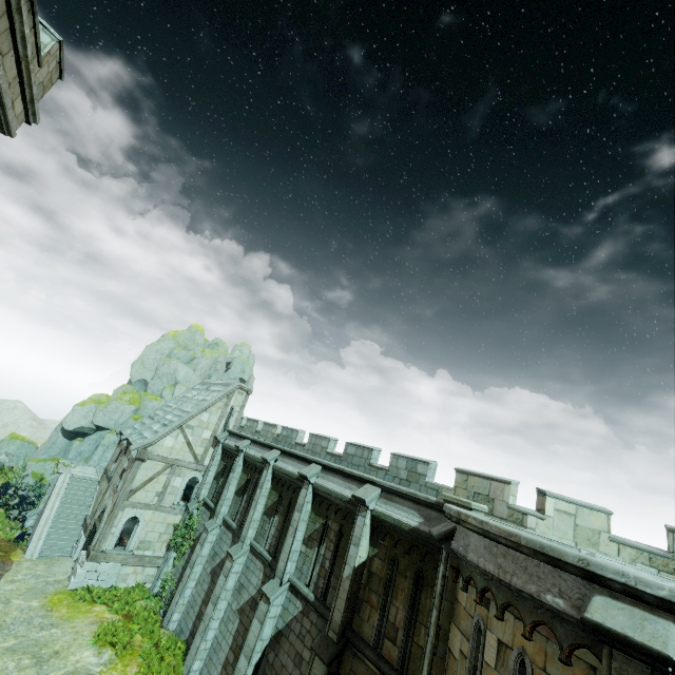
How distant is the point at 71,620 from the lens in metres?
15.9

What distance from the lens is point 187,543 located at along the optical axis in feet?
67.8

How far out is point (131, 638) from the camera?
1546 cm

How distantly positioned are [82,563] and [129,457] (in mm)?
5918

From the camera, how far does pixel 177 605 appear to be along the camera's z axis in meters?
17.4

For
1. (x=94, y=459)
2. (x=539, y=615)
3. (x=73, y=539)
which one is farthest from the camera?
(x=94, y=459)

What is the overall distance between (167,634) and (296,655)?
31.2 ft

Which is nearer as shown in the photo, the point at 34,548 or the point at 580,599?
the point at 580,599

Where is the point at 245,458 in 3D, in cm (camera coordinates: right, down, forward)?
(-555, 727, 2031)

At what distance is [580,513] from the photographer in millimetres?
11695

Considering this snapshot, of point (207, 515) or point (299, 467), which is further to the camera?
point (207, 515)

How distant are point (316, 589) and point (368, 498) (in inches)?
166

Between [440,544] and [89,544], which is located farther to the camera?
[89,544]

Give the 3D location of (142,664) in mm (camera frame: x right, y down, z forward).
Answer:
(-8212, 13819, 14242)

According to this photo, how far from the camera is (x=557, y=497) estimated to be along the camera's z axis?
1180 cm

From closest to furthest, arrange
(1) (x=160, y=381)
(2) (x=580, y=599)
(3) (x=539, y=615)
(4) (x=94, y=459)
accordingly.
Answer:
(2) (x=580, y=599) → (3) (x=539, y=615) → (4) (x=94, y=459) → (1) (x=160, y=381)

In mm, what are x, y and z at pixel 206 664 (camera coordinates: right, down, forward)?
(-5590, 13941, 14367)

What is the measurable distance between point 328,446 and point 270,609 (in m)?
8.98

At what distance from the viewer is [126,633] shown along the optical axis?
15.5 m

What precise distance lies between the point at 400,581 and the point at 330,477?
4.78 meters

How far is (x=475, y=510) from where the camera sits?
9477mm

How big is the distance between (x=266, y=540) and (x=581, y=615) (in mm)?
14293

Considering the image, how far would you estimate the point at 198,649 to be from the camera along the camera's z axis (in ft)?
47.5
